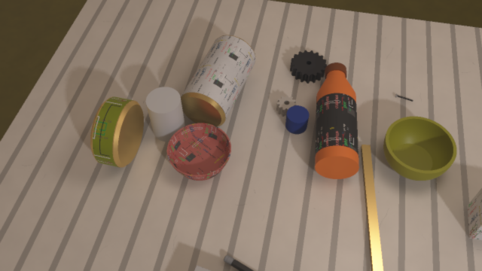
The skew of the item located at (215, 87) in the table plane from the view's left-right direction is 69 degrees.
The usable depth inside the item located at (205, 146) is 1.9 centimeters.
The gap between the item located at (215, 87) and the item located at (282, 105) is 5.1 centimeters.
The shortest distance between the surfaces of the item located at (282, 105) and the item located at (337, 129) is 2.7 centimeters.
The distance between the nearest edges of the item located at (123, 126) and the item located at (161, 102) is 0.7 centimeters.
